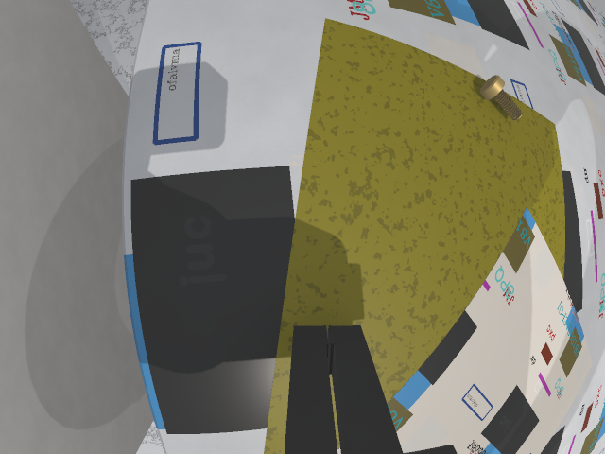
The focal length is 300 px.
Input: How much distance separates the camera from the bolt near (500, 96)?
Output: 15.4cm
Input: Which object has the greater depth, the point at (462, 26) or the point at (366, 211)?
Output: The point at (462, 26)
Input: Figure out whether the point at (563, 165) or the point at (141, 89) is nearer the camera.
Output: The point at (141, 89)
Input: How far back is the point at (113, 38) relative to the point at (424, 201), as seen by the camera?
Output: 86.8cm
